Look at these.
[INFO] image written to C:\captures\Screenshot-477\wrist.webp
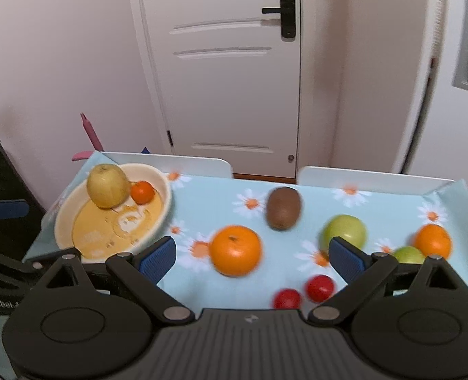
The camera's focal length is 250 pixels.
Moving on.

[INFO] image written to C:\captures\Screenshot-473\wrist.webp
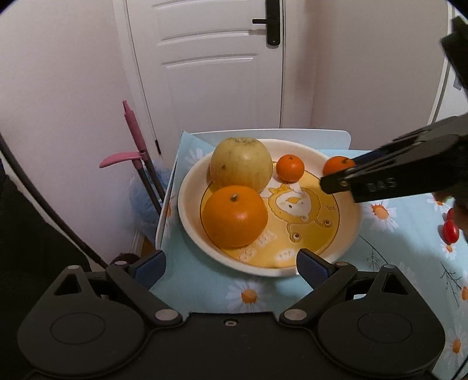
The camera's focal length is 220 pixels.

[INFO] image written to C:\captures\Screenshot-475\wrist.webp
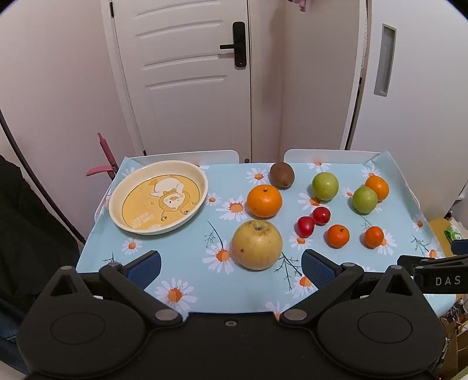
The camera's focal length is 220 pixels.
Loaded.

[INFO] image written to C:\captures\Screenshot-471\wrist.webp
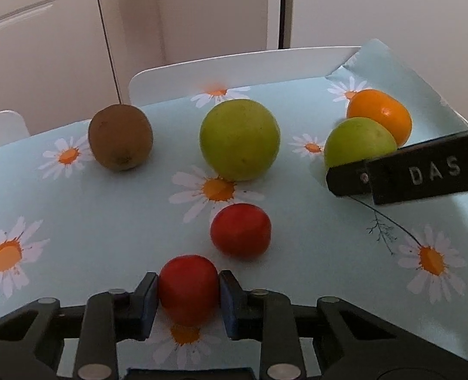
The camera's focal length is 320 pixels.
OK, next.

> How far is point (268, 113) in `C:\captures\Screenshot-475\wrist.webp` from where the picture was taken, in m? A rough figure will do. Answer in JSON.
{"value_m": 1.27}
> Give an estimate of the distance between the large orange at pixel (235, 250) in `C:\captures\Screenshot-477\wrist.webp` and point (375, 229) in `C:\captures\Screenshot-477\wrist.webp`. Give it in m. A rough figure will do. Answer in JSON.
{"value_m": 0.20}
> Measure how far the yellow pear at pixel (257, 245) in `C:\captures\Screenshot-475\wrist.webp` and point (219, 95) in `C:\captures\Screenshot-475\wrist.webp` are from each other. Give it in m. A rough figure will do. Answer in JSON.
{"value_m": 1.15}
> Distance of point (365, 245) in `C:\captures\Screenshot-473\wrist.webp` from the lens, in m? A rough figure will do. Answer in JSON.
{"value_m": 0.21}
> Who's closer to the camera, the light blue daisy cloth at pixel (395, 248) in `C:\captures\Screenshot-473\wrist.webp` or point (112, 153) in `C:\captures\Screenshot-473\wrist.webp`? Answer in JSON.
{"value": "light blue daisy cloth at pixel (395, 248) in `C:\\captures\\Screenshot-473\\wrist.webp`"}
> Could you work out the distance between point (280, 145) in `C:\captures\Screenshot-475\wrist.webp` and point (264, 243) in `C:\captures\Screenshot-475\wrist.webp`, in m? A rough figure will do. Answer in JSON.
{"value_m": 1.27}
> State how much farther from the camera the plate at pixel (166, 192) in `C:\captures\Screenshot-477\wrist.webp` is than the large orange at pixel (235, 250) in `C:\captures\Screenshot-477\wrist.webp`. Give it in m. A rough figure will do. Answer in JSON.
{"value_m": 0.10}
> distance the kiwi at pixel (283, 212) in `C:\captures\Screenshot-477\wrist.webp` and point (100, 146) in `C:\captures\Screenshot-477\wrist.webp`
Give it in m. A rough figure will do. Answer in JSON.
{"value_m": 0.52}
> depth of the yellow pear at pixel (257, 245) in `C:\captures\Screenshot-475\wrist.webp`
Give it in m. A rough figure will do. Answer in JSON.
{"value_m": 0.28}
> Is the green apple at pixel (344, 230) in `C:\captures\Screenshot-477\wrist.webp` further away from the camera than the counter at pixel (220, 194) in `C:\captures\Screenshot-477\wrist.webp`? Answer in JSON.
{"value": false}
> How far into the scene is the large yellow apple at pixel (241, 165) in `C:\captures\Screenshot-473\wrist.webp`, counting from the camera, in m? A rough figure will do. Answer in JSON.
{"value_m": 0.23}
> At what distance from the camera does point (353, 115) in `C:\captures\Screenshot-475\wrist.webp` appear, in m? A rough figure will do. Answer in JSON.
{"value_m": 0.49}
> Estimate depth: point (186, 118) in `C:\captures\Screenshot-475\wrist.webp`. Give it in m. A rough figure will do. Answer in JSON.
{"value_m": 1.29}
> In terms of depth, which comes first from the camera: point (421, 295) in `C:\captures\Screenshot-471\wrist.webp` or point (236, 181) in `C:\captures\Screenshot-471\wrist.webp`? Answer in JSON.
{"value": "point (421, 295) in `C:\\captures\\Screenshot-471\\wrist.webp`"}
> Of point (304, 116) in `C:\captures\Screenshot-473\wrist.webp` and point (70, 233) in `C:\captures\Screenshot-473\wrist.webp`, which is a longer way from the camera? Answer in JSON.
{"value": "point (304, 116) in `C:\\captures\\Screenshot-473\\wrist.webp`"}
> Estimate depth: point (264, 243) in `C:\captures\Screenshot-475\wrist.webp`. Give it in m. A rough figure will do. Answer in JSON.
{"value_m": 0.28}
